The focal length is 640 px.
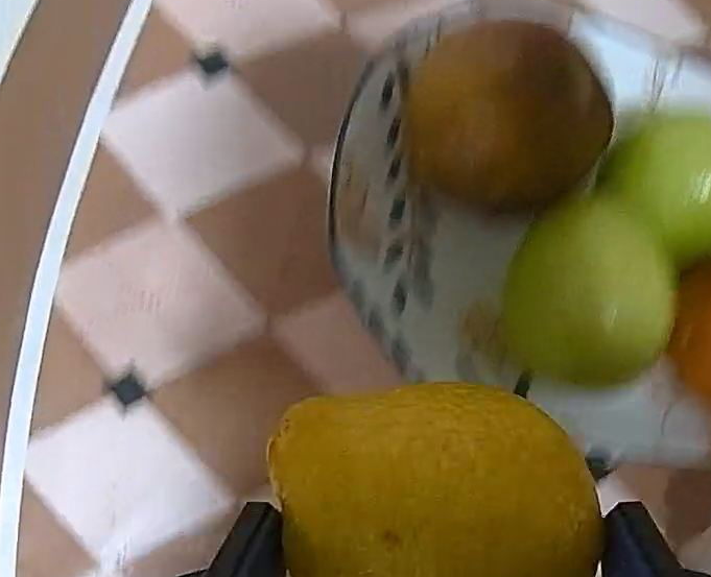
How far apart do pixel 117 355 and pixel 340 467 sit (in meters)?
0.133

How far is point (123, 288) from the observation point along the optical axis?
0.683 ft

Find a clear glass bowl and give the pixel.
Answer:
[373,219]

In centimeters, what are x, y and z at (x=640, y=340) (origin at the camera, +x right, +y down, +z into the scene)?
(8.0, 1.4, 16.7)

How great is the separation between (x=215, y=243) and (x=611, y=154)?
136 mm

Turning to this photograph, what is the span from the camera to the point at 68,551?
0.189 metres

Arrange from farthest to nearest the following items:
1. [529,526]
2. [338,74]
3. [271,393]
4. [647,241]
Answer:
[338,74]
[271,393]
[647,241]
[529,526]

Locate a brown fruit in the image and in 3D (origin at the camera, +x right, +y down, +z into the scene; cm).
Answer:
(503, 115), at (4.0, -4.8, 16.8)

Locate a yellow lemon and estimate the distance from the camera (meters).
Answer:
[435,527], 0.089 meters

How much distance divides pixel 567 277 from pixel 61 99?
19.0 cm

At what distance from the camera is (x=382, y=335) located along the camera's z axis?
0.185 metres

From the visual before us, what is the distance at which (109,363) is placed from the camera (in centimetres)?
20.3

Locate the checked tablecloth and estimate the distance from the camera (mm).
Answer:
[185, 157], 219 mm

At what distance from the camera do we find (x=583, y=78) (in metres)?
0.172

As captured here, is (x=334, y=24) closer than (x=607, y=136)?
No

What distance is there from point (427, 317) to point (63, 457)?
13.2 cm

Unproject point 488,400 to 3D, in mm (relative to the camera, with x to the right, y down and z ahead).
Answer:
(22, 19, 105)

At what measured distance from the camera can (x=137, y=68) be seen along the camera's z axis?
0.223 m

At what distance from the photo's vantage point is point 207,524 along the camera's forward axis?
0.197 m

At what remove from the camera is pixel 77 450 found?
0.196 metres

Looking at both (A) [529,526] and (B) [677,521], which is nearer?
(A) [529,526]
